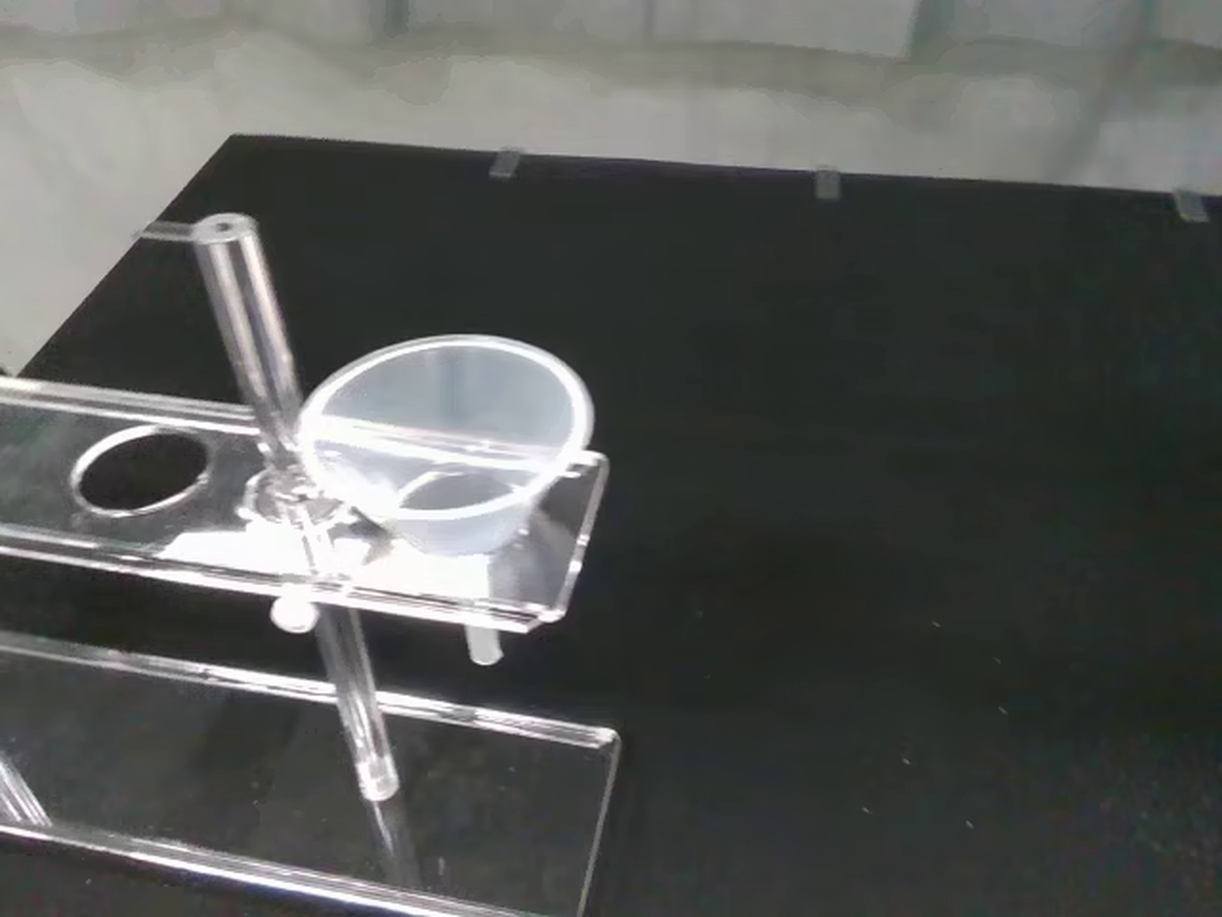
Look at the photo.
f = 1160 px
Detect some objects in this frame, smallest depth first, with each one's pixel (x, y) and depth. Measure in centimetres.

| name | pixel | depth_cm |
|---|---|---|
| clear plastic funnel | [447, 444] | 39.5 |
| clear acrylic funnel stand | [344, 789] | 50.8 |

